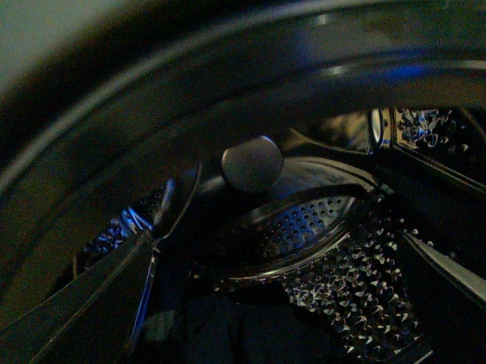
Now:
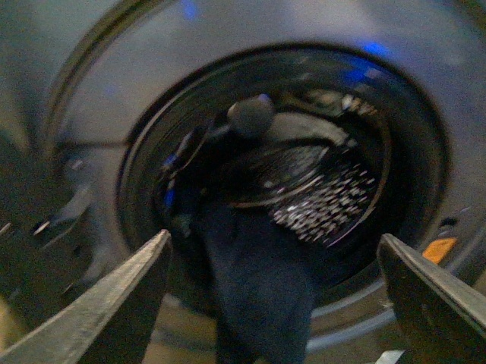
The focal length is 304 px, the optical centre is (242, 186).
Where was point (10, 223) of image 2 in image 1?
out of view
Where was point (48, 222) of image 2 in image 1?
out of view
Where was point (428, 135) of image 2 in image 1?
out of view
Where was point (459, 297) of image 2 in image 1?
on the gripper
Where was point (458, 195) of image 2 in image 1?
out of view
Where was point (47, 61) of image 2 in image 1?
out of view
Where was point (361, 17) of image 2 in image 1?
out of view
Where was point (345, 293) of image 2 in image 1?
out of view
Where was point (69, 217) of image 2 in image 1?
out of view
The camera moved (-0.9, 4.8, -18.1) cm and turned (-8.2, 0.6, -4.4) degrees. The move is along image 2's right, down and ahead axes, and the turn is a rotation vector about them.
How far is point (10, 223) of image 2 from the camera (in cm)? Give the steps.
Same point in image 1: out of view, so can't triangulate
Estimated depth ~ 23.3 cm
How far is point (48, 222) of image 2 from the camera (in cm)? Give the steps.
Same point in image 1: out of view, so can't triangulate
Estimated depth ~ 27.5 cm
